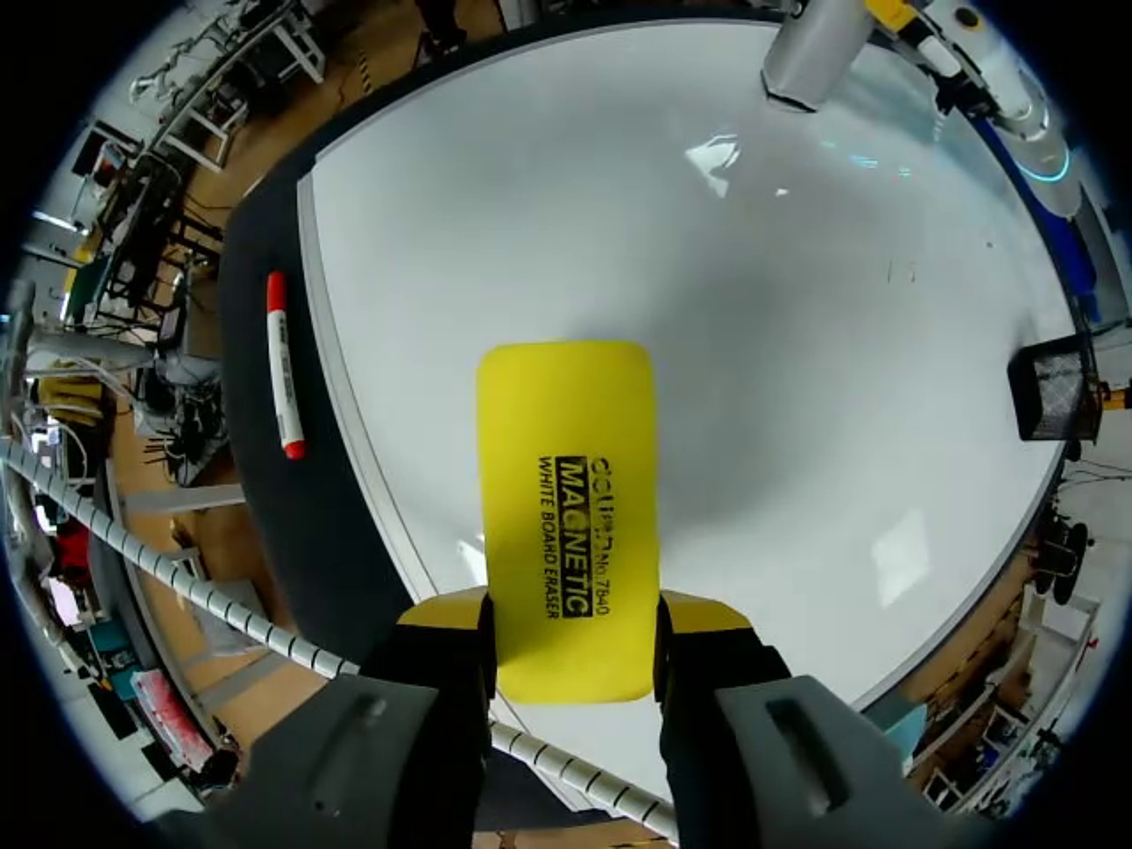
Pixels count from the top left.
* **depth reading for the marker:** 19.2 centimeters
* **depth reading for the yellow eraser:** 9.3 centimeters
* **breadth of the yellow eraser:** 4.3 centimeters
